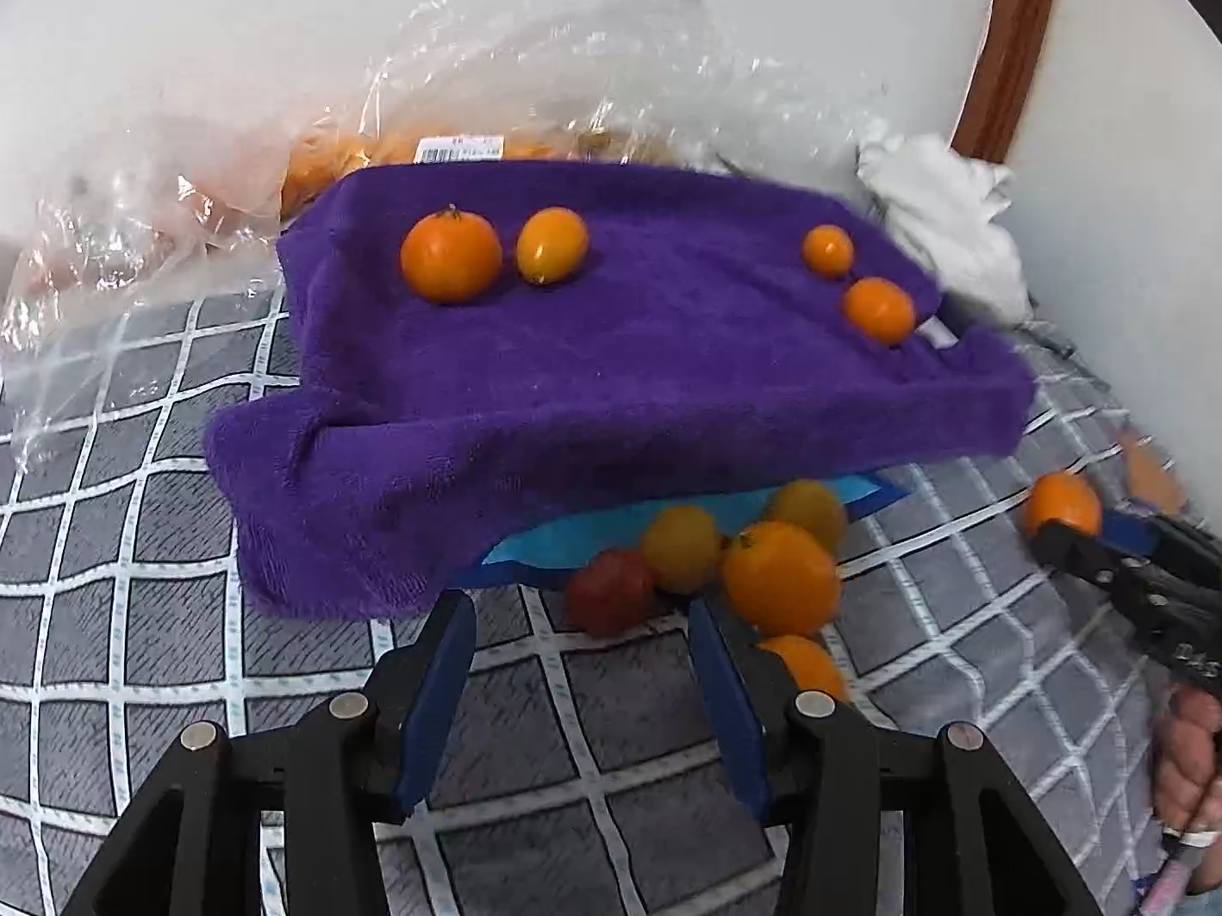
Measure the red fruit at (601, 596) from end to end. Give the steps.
True size ≈ 2.4 cm
Endpoints: (566, 612), (652, 575)
Size in pixels = √((652 − 566)² + (612 − 575)²) = 94 px
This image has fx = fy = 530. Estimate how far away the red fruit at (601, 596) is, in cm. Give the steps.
Depth = focal length × true size ÷ size in pixels = 530 × 2.4 ÷ 94 = 13.5 cm
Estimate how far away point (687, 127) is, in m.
0.329
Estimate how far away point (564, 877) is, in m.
0.093
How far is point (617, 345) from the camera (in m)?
0.211
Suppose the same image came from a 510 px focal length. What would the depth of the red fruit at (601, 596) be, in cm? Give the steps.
Depth = focal length × true size ÷ size in pixels = 510 × 2.4 ÷ 94 = 13.0 cm
